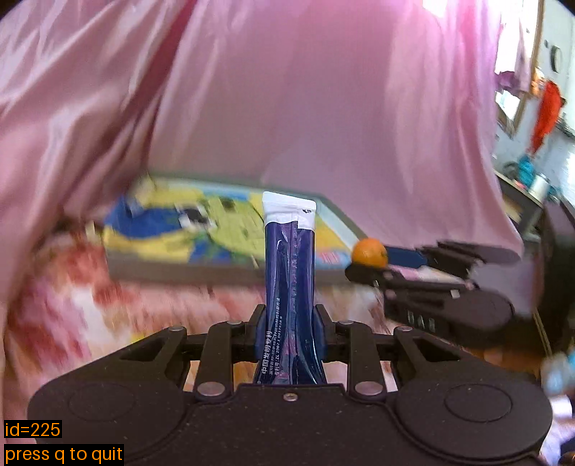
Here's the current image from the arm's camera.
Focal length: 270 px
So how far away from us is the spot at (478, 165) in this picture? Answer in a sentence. The camera sees the spot at (478, 165) at a depth of 0.54 m.
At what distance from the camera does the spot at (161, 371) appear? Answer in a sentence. From the viewpoint of this photo, the spot at (161, 371) is 0.06 m away.
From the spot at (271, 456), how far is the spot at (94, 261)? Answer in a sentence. The estimated distance from the spot at (94, 261) to the spot at (271, 456) is 0.30 m.
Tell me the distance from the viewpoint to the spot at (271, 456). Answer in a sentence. Relative to the camera, the spot at (271, 456) sits at a depth of 0.04 m.
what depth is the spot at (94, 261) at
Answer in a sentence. The spot at (94, 261) has a depth from the camera of 0.24 m.
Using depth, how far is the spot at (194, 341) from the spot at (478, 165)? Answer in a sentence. The 3D distance between the spot at (194, 341) and the spot at (478, 165) comes to 0.72 m.
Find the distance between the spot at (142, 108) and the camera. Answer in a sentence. The camera's distance to the spot at (142, 108) comes out to 0.32 m.
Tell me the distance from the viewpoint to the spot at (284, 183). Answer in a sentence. From where the picture was taken, the spot at (284, 183) is about 0.53 m away.
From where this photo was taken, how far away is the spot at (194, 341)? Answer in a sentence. The spot at (194, 341) has a depth from the camera of 0.09 m.
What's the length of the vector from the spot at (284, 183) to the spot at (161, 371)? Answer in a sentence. Going straight from the spot at (284, 183) to the spot at (161, 371) covers 0.49 m.
